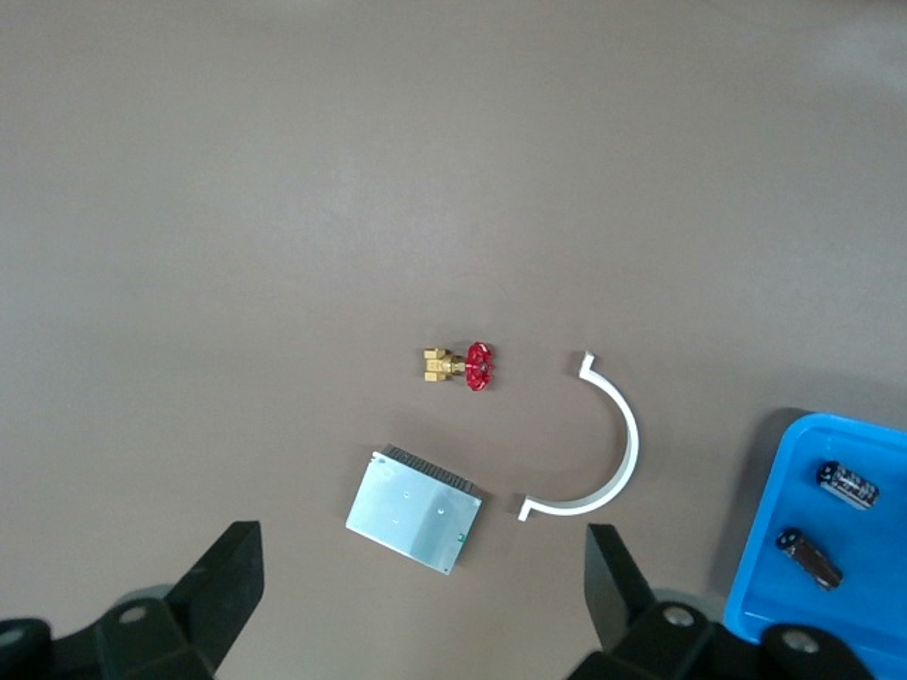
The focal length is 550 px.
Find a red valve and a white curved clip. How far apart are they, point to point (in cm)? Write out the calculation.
Red valve: at (479, 364), depth ≈ 57.3 cm
White curved clip: at (593, 502), depth ≈ 59.3 cm
Gap in the image plane ≈ 19.4 cm
Depth gap = 59.3 − 57.3 = 2.0 cm
Straight-line distance = √(gap in the image plane² + depth gap²) = √(19.4² + 2.0²) = 19.5 cm
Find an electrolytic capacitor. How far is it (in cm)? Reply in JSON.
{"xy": [842, 482], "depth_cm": 54.5}
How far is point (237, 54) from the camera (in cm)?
61.9
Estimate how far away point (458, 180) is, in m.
0.596
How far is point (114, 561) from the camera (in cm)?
71.8
